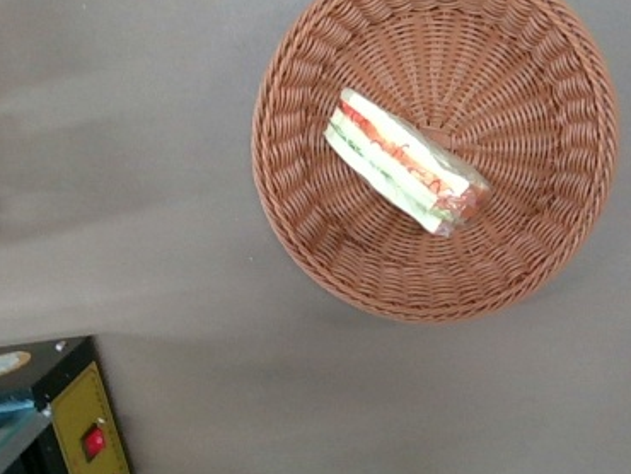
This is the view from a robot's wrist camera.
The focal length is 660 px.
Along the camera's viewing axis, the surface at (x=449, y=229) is 46.6 cm out.
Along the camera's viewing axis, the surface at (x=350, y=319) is 63.0 cm out.
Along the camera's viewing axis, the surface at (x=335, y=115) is 55.5 cm out.
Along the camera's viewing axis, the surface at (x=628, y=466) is 63.4 cm out.
